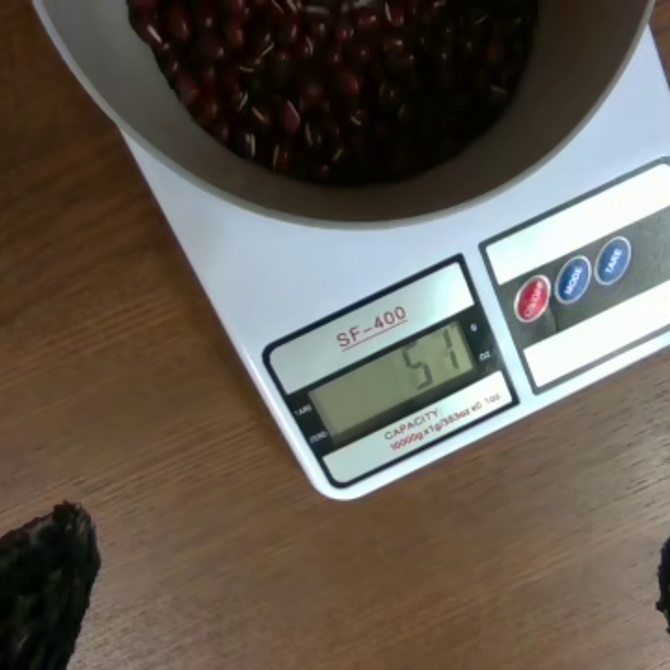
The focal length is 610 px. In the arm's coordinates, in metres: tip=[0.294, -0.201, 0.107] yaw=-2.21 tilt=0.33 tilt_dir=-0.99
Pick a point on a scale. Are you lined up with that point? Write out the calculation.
Scale: at (415, 332)
Spot straight below the gripper: (350, 397)
Gap right in the image ~ 0.020 m
Gap up in the image ~ 0.021 m
Image right, in the arm's axes = (cos(yaw), sin(yaw)) = (cos(-2.21), sin(-2.21)) = (-0.597, -0.803)
Image up, in the arm's axes = (-sin(yaw), cos(yaw)) = (0.803, -0.597)
Move = gap right * image right + gap up * image up = 0.020 * (-0.597, -0.803) + 0.021 * (0.803, -0.597) = (0.005, -0.029) m
Target = tip + move = (0.294, -0.201) + (0.005, -0.029) = (0.299, -0.230) m
Distance to move = sqrt(0.005**2 + (-0.029)**2) = 0.029 m
Lined up (within 0.02 m)? 0.029 >= 0.02, so no
